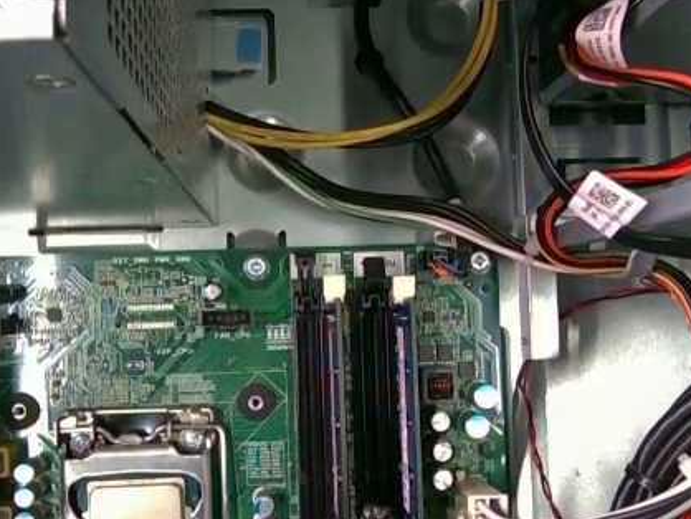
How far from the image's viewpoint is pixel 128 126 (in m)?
0.105

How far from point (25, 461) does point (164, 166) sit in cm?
12.3

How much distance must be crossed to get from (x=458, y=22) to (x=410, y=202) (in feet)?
0.233

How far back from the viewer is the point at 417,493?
0.630 ft

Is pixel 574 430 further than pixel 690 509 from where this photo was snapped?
Yes

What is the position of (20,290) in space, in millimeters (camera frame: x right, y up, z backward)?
(-105, -10, -205)

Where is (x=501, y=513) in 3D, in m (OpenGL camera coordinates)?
(0.045, -0.073, -0.186)

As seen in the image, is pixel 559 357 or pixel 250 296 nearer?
pixel 250 296

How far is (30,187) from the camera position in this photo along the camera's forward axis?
148mm

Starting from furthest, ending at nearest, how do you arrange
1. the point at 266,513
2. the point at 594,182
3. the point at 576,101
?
the point at 576,101 > the point at 266,513 > the point at 594,182

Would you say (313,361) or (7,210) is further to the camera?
(313,361)

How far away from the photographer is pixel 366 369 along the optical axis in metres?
0.204

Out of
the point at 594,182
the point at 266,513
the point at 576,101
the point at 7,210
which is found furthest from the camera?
the point at 576,101

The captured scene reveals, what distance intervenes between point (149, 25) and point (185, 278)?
0.102 m

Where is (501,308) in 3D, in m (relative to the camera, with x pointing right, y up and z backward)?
(0.053, -0.017, -0.226)

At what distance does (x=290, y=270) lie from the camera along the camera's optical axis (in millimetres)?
213

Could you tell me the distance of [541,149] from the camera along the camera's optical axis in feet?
0.540

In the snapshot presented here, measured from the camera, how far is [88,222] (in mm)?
199

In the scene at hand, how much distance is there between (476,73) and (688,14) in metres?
0.052

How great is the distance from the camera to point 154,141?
123 millimetres

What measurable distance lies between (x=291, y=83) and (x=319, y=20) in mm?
25

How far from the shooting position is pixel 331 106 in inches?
9.06

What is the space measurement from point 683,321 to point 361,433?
128 mm
